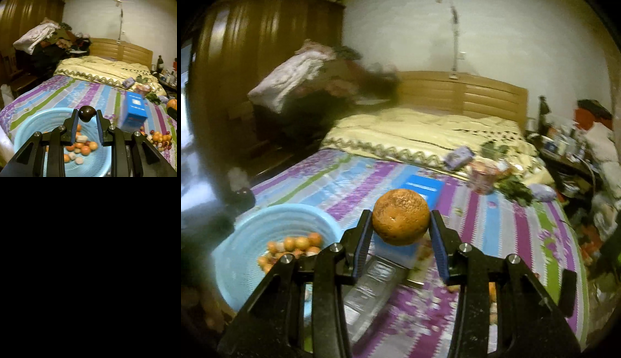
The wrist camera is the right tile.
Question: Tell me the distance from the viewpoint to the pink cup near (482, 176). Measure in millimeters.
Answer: ~595 millimeters.

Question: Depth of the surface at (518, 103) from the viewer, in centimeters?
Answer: ~124.3 centimeters.

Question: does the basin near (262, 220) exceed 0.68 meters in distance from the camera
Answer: No.

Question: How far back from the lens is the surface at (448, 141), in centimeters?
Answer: ~95.4 centimeters.

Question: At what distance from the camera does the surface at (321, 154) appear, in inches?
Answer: ~36.9 inches.

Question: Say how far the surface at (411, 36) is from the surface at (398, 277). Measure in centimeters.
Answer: ~207.3 centimeters.

